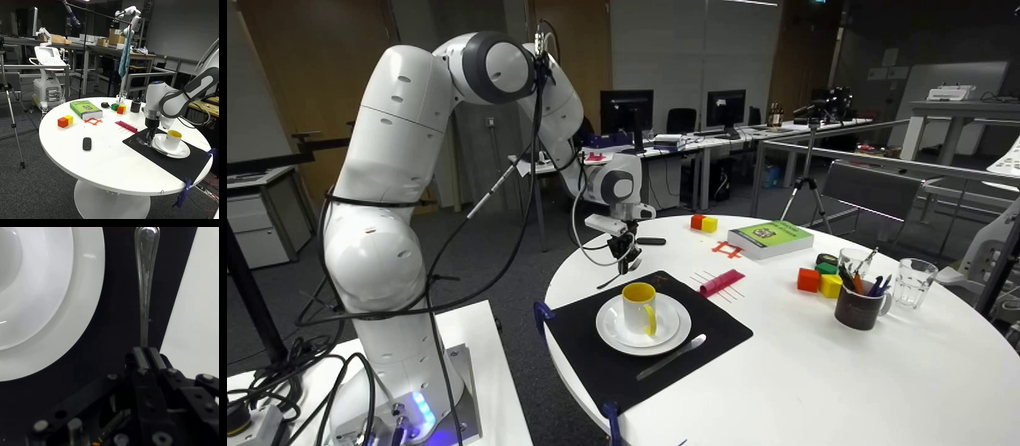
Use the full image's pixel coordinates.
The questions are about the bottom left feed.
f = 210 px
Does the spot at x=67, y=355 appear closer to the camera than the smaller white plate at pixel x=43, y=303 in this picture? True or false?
False
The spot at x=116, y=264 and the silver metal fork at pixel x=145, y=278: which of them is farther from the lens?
The spot at x=116, y=264
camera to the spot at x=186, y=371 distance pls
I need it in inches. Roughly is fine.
~9 inches
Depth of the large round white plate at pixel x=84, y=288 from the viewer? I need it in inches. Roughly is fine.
~8 inches
